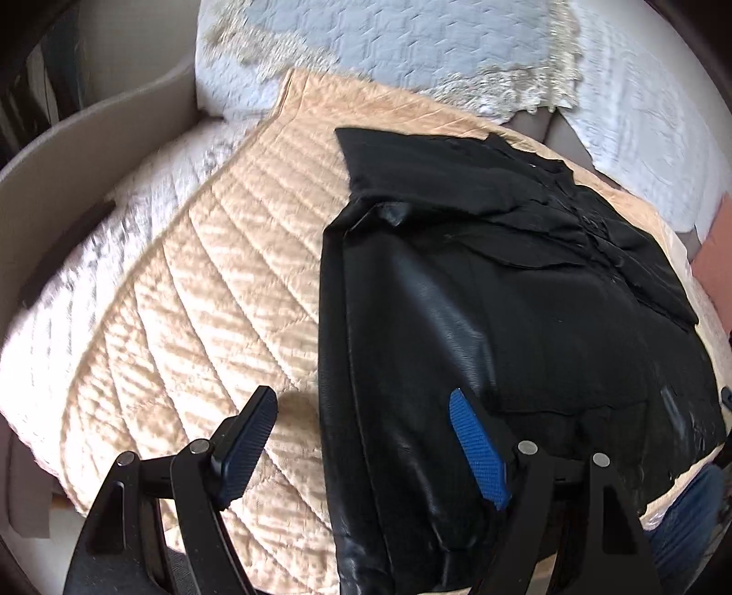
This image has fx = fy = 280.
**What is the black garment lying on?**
It is lying on a peach quilted cover.

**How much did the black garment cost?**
I can't tell its price from a photo.

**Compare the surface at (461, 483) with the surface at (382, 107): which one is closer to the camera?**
surface at (461, 483)

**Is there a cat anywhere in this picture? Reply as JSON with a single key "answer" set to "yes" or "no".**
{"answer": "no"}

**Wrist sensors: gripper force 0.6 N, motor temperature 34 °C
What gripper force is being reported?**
0.6 N

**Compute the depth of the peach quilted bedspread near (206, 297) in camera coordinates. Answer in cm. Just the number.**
12.3

